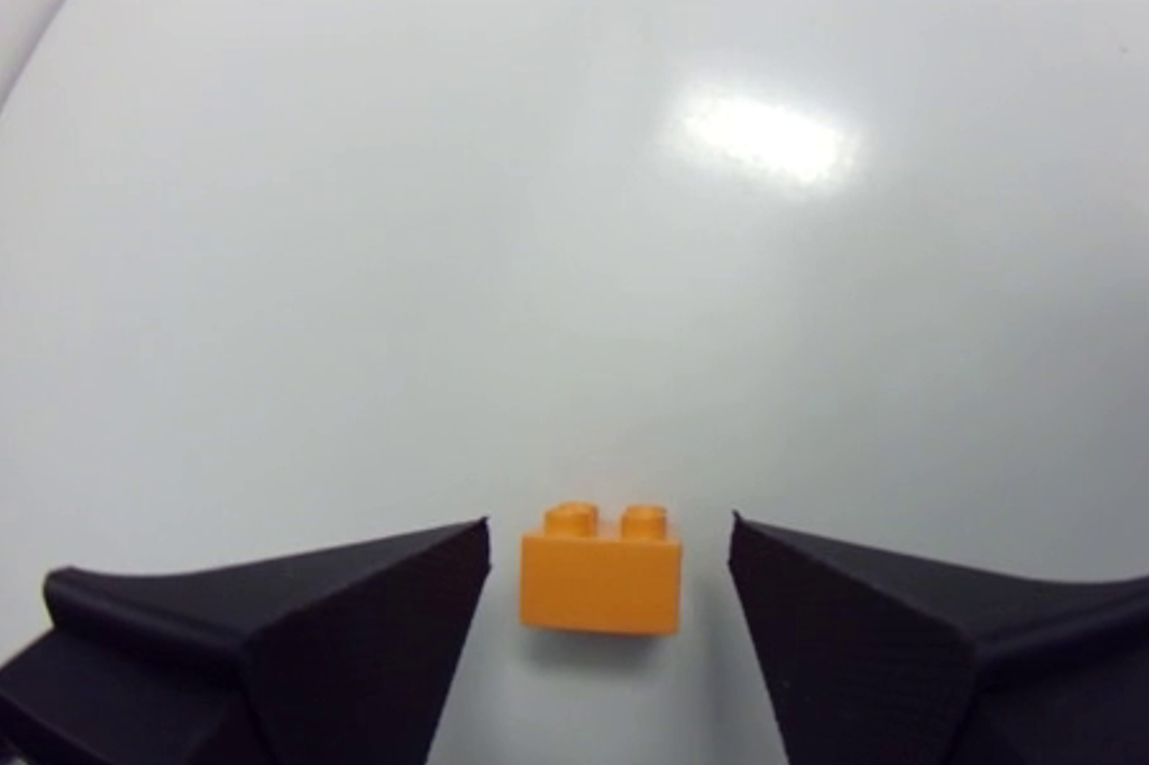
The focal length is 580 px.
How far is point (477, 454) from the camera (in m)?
0.145
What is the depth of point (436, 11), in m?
0.166
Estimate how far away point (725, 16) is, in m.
0.154
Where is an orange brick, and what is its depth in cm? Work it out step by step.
Position in the image: (600, 571)
Edge pixels: (519, 565), (678, 571)
Apparent size = sqrt((678 - 519)^2 + (571 - 565)^2) = 159 px
Physical size ≈ 3.3 cm
Distance from the camera = focal length * physical size / apparent size = 580 * 3.3 / 159 = 12.0 cm
